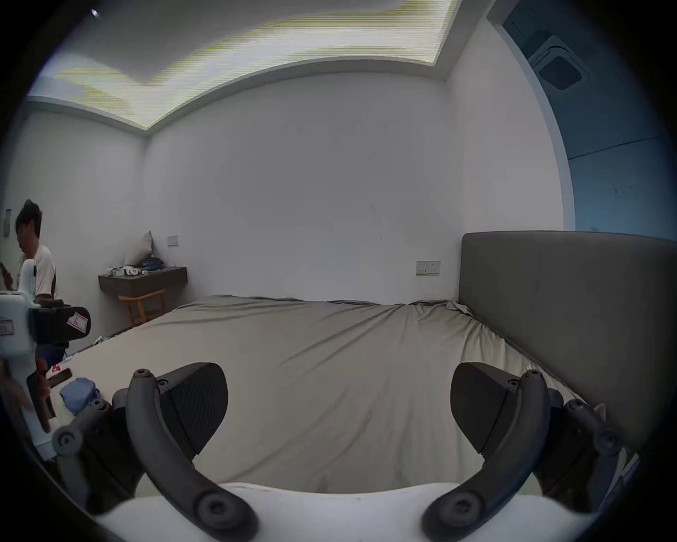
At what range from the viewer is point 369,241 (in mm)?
1317

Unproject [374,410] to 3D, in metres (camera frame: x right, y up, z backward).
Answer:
(0.096, -0.367, -0.443)

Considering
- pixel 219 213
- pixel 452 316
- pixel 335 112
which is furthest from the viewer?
pixel 219 213

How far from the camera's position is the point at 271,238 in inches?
54.28

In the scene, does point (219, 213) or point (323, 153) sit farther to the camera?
point (219, 213)

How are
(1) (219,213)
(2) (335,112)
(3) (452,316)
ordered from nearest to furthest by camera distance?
(3) (452,316) → (2) (335,112) → (1) (219,213)

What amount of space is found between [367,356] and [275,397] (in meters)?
0.37

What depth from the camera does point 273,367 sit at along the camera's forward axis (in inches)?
25.09

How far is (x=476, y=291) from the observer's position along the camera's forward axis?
40.12 inches

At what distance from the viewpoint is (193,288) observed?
5.013 ft

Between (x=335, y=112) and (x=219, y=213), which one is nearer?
(x=335, y=112)

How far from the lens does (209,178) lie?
1350 mm

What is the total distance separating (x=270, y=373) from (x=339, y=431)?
32.1cm

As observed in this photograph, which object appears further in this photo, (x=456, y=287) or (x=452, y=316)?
(x=456, y=287)

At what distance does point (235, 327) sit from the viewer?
3.054 feet

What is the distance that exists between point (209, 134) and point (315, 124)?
1.01 metres

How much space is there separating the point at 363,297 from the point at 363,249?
332 millimetres

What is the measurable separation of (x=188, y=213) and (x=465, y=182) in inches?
89.36

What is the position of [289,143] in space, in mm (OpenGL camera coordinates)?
(-358, 941, -1254)

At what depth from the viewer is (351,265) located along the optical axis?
1354mm

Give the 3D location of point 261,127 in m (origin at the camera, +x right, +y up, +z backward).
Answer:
(-0.605, 1.139, -1.246)

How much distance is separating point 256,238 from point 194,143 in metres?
1.23

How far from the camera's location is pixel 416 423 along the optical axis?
0.38m
